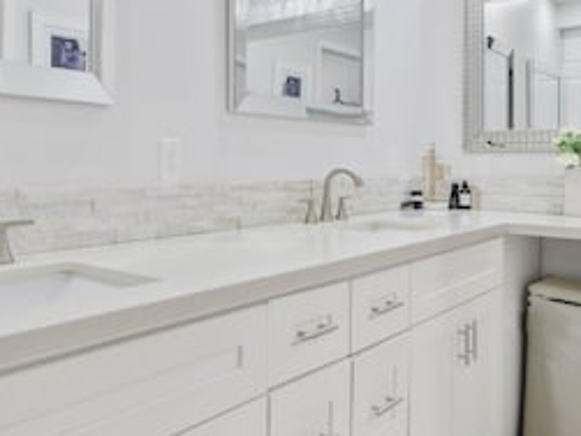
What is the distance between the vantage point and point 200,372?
1.08 meters

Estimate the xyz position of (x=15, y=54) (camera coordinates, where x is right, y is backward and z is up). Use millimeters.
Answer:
(-639, -1347, 378)

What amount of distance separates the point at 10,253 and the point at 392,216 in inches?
66.8

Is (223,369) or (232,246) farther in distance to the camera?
(232,246)

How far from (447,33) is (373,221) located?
1211mm

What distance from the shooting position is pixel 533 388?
250 cm

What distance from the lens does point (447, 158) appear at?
312 centimetres

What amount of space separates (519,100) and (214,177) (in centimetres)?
164

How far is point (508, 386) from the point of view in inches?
96.8

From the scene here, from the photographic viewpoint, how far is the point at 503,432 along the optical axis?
95.9 inches

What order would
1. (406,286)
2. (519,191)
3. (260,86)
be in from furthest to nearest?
(519,191) → (260,86) → (406,286)

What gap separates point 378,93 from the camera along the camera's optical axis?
2.79 meters

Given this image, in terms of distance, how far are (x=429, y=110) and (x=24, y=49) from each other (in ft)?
7.26

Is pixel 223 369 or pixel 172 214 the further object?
pixel 172 214

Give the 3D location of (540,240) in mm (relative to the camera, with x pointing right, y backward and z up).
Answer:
(1034, -2811, -79)

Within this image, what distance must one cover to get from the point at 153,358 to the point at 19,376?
23 centimetres

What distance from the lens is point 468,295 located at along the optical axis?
2.09 metres

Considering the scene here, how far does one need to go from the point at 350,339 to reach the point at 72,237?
0.71 meters

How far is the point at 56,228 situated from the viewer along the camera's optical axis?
4.76 ft

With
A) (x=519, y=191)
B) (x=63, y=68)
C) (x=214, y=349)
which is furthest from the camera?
(x=519, y=191)

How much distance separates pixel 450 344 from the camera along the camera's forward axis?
1.98 metres

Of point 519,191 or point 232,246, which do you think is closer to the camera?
point 232,246

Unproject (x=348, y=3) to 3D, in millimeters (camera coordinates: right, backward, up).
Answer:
(225, -2553, 888)
